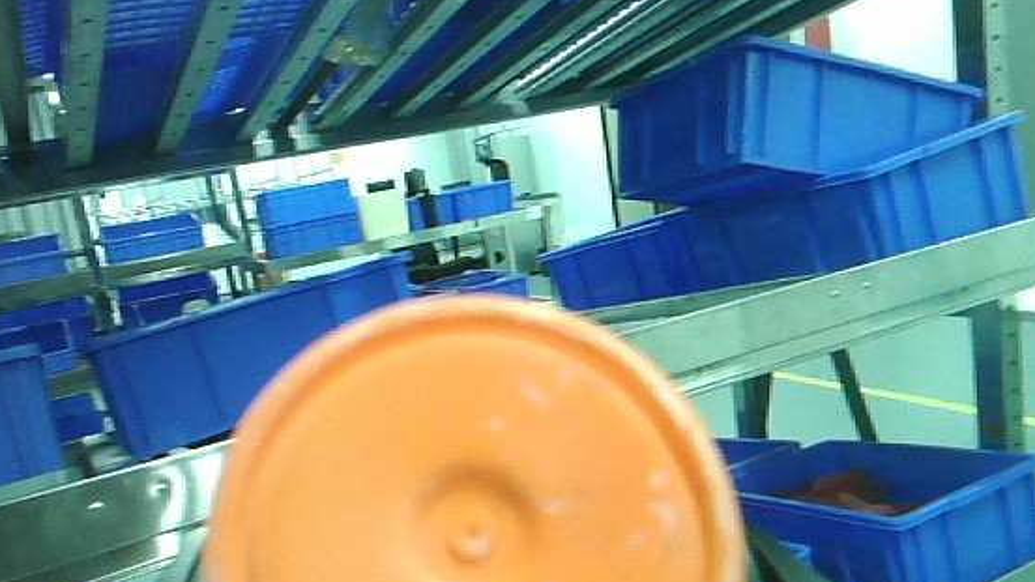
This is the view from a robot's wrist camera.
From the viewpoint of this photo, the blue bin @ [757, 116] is 4 feet away.
